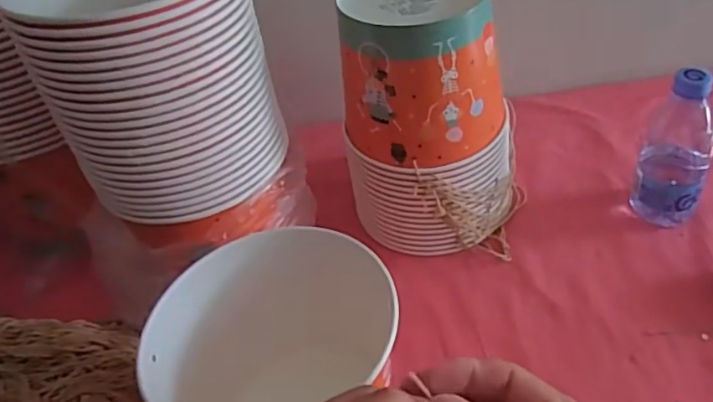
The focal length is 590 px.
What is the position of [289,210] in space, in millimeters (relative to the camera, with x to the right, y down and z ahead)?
(-57, 7, 551)

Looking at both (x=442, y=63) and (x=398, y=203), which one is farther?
(x=398, y=203)

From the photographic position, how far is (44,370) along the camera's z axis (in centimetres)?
49.8

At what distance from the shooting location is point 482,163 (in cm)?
53.8

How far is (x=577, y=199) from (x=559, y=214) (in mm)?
32

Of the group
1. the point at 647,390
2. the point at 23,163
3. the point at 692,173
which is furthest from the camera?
the point at 23,163

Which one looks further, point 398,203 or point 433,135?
point 398,203

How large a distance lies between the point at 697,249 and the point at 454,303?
236 millimetres

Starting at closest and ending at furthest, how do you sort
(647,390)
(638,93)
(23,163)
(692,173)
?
(647,390) < (692,173) < (23,163) < (638,93)

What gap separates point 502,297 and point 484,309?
2.1 centimetres

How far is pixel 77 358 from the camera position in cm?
51.6

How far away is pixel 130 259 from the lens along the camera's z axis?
21.28 inches

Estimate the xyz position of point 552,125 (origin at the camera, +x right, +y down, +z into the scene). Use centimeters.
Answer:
(24.2, -9.3, 69.1)

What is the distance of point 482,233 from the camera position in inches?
22.51

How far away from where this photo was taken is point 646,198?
0.552m

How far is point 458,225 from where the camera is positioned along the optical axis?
54.9 cm

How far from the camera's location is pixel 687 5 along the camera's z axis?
2.211 feet

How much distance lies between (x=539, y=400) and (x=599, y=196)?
35.5 cm

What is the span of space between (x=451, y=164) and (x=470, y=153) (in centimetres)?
2.0

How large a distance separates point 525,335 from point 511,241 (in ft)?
0.332

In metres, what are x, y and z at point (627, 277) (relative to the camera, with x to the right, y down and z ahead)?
(0.250, 0.069, 0.522)

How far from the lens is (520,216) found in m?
0.600

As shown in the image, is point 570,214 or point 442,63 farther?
point 570,214
